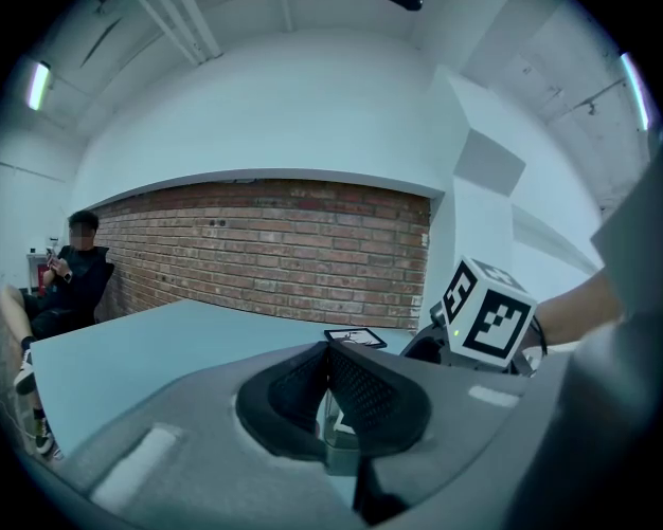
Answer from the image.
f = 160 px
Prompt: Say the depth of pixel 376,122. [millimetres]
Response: 588 mm

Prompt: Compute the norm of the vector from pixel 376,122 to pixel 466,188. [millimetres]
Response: 509 mm

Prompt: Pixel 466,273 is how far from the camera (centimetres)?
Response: 12.7 cm

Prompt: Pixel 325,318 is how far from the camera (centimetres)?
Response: 74.5 cm

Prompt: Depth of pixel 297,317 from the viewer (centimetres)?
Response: 74.5 cm

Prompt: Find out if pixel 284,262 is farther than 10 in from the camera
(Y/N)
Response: Y

